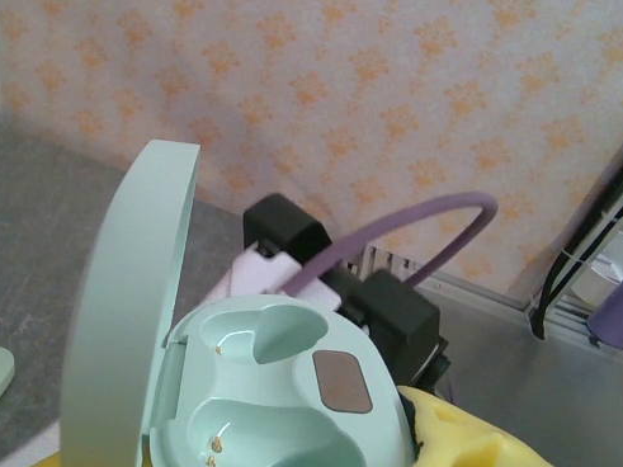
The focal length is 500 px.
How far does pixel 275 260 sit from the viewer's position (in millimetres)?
209

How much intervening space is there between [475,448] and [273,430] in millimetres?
29

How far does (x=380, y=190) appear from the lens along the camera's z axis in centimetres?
81.7

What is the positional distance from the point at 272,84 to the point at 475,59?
287 millimetres

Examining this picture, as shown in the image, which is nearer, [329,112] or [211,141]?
[329,112]

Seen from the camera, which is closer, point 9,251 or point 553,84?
point 9,251

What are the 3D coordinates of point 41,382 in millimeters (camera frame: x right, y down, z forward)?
(-273, 151, 479)

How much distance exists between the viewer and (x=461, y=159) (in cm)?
76.8

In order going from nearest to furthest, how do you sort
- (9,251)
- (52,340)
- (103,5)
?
1. (52,340)
2. (9,251)
3. (103,5)

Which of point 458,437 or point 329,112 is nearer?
point 458,437

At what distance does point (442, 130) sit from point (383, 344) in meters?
0.608

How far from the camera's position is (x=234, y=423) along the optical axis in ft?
0.250

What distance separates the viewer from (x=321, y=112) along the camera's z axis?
0.768 meters

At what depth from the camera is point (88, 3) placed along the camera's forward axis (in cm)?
74.2

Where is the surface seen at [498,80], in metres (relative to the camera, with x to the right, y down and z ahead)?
(0.252, -0.207, 0.702)

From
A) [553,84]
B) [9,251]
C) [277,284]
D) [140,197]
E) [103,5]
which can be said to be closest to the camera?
[140,197]

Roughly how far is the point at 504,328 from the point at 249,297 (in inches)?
30.80

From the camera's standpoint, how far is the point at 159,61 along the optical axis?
0.772 m

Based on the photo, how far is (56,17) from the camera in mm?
762

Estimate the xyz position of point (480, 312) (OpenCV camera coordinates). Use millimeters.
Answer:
(270, 128, 822)

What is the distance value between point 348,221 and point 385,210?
2.58 inches

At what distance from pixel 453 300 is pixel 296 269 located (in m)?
0.665

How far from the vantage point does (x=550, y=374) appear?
74.8 cm
